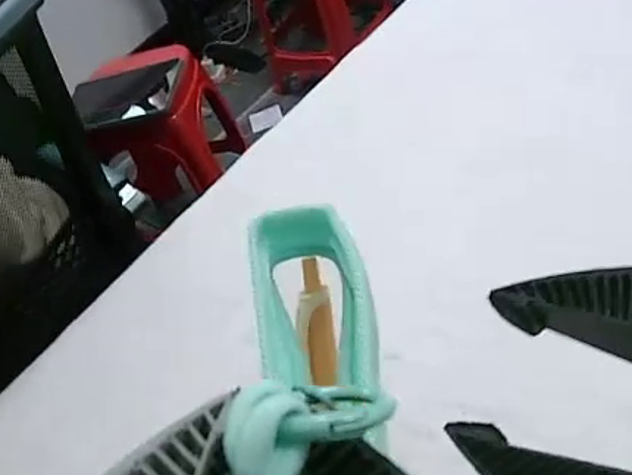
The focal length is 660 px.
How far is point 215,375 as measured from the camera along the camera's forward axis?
1.503ft

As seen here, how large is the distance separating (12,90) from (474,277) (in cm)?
44.8

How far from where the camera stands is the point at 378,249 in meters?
0.498

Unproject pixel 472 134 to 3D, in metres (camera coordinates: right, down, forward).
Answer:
(0.128, -0.084, 0.557)

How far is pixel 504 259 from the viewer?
0.458m

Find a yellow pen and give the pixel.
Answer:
(316, 340)

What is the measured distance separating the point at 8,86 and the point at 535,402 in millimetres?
522

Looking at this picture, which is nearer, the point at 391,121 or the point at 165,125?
the point at 391,121

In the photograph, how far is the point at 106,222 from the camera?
2.404 ft

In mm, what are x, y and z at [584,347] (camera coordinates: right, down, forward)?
(157, 65, 395)

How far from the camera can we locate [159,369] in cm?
47.6

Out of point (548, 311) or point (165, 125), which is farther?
point (165, 125)

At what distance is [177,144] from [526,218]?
38.75 inches

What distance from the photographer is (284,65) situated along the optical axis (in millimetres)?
1963

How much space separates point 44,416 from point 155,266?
0.489 feet

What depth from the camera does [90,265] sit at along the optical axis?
748 mm

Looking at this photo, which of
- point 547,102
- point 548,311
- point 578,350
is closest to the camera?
point 548,311

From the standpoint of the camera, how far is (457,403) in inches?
15.42
